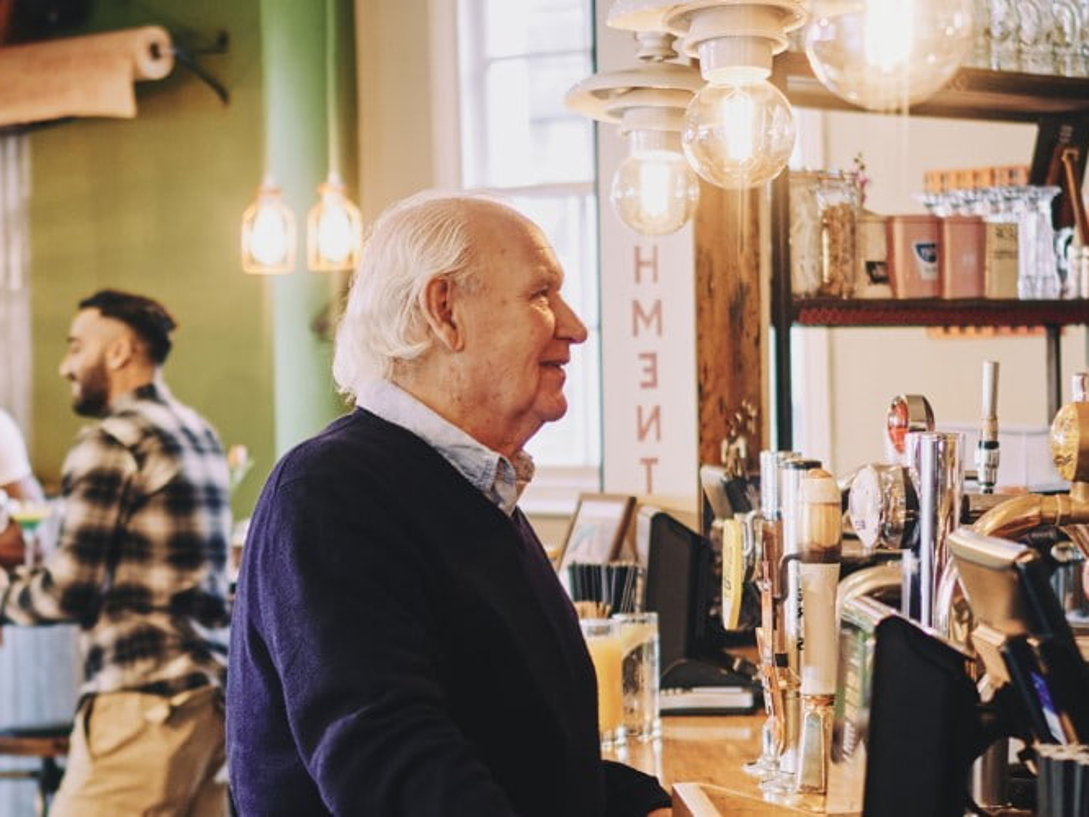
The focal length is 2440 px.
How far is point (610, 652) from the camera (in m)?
2.79
